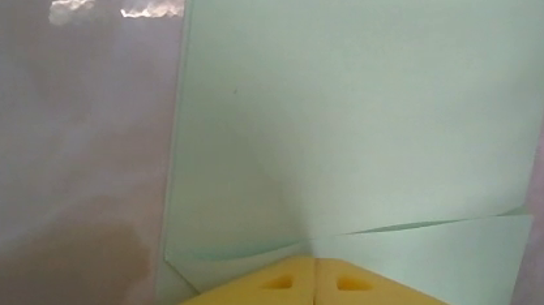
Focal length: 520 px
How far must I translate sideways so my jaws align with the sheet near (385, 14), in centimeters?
right 1.3 centimeters

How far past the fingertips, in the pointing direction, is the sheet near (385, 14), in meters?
0.022 meters

